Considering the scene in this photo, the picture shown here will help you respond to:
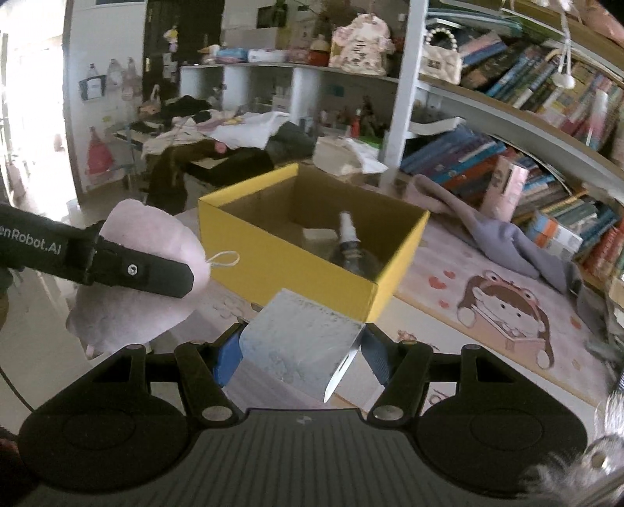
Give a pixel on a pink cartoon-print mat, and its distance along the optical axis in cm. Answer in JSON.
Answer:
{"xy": [488, 296], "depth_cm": 44.3}

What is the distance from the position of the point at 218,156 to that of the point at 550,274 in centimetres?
94.0

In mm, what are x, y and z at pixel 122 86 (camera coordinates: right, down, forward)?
(-1557, -1503, 1843)

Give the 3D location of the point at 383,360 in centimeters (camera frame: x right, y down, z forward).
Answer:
(3.1, 3.8, 10.2)

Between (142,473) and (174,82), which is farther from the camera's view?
(174,82)

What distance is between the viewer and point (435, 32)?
505 millimetres

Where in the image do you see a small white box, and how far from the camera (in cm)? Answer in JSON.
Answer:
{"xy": [296, 339], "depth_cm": 12.2}

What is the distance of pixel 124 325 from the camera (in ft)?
0.46

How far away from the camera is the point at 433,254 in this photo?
53.2 cm

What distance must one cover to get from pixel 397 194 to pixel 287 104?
22.84 inches

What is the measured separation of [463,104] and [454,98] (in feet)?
0.42

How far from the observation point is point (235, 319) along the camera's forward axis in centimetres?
35.6

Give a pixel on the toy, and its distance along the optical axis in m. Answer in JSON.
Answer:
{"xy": [153, 231], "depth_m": 0.145}

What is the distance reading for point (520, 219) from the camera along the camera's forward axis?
23.50 inches

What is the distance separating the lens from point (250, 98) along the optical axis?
1.21 metres

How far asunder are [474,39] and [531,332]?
682 mm

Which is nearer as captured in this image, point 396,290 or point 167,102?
point 396,290

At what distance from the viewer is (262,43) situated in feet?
3.53

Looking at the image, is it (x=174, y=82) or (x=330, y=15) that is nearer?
(x=330, y=15)

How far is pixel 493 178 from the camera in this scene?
0.58m
